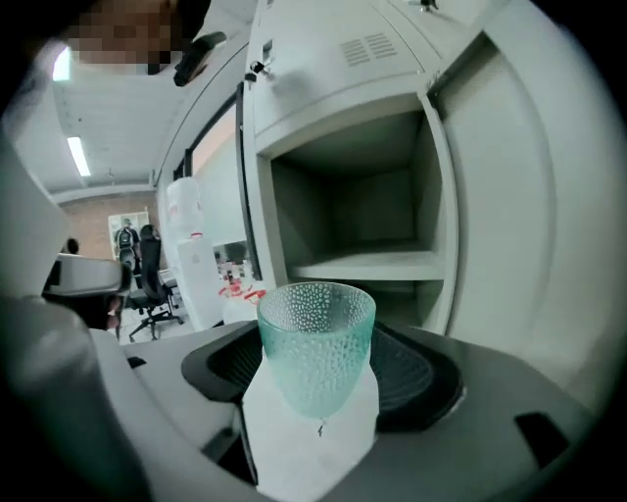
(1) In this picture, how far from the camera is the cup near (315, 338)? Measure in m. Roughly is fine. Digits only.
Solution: 0.06
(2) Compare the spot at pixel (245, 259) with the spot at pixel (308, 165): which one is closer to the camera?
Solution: spot at pixel (308, 165)
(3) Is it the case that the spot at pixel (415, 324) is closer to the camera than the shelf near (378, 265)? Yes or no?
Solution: No
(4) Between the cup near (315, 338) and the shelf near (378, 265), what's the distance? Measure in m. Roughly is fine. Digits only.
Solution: 0.19
